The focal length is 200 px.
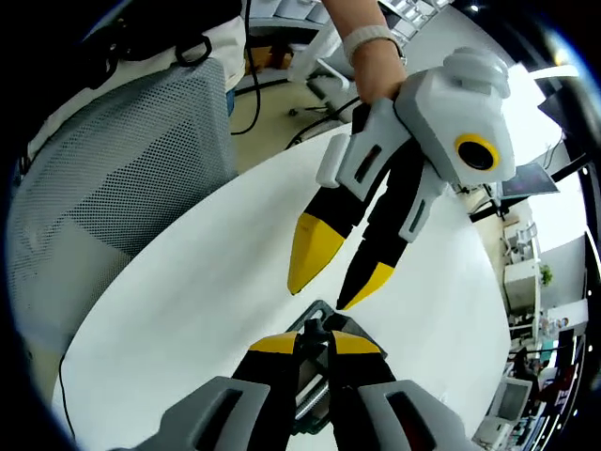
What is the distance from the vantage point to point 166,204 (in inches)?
8.45

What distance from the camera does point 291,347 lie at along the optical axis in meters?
0.085

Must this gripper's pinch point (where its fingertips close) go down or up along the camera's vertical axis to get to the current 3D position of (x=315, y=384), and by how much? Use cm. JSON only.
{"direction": "down", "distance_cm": 10.3}

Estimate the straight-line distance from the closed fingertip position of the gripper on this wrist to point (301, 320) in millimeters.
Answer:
104

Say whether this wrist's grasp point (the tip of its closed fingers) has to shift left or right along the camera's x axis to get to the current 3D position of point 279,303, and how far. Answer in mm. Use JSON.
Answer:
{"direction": "left", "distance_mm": 39}

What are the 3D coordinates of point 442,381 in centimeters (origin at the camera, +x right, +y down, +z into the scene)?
(29.7, 31.9, 28.1)

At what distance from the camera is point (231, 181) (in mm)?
242

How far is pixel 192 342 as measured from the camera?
17.1 cm

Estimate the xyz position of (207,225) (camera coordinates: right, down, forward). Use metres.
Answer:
(-0.123, -0.016, 0.216)

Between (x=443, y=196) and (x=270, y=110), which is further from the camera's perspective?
(x=270, y=110)

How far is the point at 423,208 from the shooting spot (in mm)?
135

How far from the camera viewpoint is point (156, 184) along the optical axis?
18.5cm

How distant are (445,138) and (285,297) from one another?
0.218m

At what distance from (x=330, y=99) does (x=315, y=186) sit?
3.067 feet

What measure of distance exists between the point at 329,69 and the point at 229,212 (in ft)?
3.611

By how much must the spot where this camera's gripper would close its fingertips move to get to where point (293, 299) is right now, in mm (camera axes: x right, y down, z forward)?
(-23, 11, 105)

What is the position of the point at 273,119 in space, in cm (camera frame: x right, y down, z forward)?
(-27.0, -89.1, 129.3)

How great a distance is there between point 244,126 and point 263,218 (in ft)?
4.168

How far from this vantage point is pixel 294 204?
0.266 metres

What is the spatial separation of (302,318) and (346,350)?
0.147 metres

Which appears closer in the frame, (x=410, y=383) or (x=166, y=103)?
(x=410, y=383)

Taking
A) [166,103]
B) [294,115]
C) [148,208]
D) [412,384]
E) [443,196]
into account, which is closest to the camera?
[412,384]

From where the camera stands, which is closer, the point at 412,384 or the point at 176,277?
the point at 412,384

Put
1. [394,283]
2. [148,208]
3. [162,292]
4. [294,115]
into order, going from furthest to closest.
[294,115], [394,283], [148,208], [162,292]

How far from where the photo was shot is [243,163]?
1.121 meters

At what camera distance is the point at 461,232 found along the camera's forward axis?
0.438 meters

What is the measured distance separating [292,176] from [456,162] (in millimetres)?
227
